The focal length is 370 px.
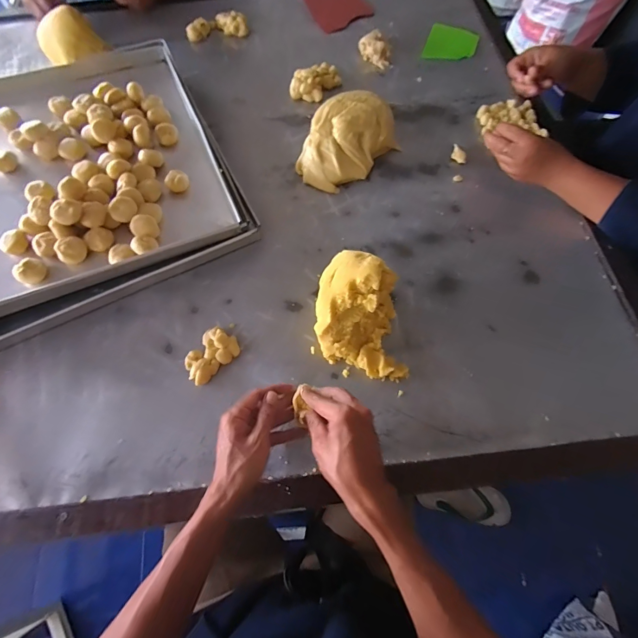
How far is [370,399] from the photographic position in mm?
511

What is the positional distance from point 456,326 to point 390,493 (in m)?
0.278

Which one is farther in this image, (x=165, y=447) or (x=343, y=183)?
(x=343, y=183)

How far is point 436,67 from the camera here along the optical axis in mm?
783

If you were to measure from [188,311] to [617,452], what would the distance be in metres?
1.220

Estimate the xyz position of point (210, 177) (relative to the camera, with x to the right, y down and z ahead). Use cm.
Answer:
(-18.3, -24.0, 61.8)

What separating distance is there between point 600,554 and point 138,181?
1448 millimetres

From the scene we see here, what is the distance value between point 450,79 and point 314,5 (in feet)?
2.147

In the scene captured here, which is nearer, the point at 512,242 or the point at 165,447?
the point at 165,447

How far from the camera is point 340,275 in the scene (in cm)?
49.6

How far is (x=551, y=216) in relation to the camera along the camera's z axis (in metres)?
0.622

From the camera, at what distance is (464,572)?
0.987 m

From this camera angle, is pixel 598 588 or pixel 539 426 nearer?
pixel 539 426

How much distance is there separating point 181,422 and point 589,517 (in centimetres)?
114.9

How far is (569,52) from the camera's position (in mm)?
614

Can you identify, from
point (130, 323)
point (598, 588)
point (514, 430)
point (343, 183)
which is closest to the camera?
point (514, 430)

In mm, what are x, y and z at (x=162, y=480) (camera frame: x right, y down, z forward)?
(-205, 211, 478)

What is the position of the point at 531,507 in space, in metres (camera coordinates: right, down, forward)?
(0.601, 0.534, 1.035)

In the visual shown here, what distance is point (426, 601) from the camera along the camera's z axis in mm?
331

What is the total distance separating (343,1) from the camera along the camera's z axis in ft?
3.663

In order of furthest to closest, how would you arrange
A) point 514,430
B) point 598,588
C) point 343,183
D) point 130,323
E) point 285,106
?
1. point 598,588
2. point 285,106
3. point 343,183
4. point 130,323
5. point 514,430

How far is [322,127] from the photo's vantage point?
66.8 centimetres

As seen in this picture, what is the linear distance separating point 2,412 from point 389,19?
110.1 centimetres
